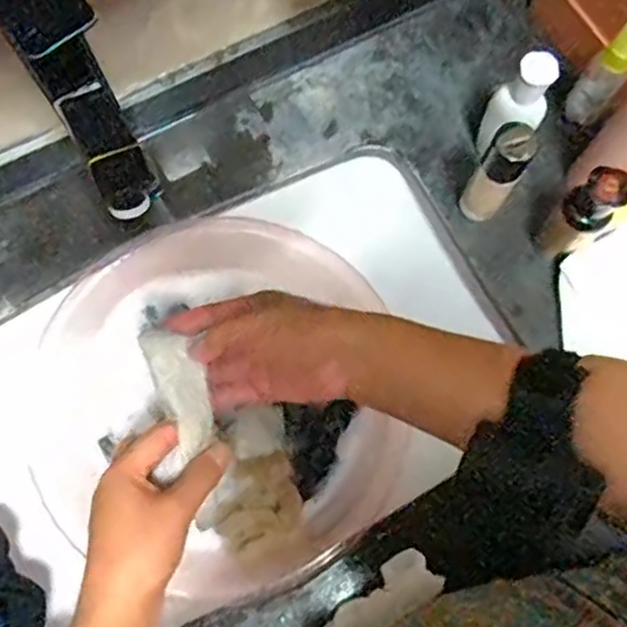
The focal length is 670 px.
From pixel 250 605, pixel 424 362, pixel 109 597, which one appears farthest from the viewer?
pixel 250 605

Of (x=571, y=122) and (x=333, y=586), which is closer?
(x=333, y=586)

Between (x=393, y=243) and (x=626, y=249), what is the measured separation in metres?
0.232

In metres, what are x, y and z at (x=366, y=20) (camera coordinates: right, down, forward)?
(0.051, -0.282, 0.643)

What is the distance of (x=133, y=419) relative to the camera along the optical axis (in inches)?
24.63

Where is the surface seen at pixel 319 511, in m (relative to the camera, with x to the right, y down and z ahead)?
(0.005, 0.178, 0.609)

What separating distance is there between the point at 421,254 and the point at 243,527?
1.109 ft

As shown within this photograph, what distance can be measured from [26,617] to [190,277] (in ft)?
0.999

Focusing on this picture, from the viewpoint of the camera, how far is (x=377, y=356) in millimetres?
431

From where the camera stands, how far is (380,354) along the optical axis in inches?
16.93

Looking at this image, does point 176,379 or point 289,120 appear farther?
point 289,120

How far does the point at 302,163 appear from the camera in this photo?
0.616 metres

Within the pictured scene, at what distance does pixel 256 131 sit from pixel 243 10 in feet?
0.355

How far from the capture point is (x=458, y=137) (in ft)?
2.072

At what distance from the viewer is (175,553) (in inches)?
15.89

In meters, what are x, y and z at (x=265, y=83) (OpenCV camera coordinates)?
(-0.047, -0.223, 0.642)

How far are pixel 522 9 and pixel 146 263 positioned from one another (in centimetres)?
43.2

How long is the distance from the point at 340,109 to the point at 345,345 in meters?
0.289

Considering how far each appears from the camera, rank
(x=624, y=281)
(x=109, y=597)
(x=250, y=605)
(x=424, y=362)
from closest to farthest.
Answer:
(x=109, y=597)
(x=424, y=362)
(x=250, y=605)
(x=624, y=281)

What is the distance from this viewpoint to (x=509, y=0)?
25.32 inches

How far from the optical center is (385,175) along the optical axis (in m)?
0.696

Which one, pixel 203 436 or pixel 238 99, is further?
pixel 238 99

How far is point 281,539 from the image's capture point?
56.5cm
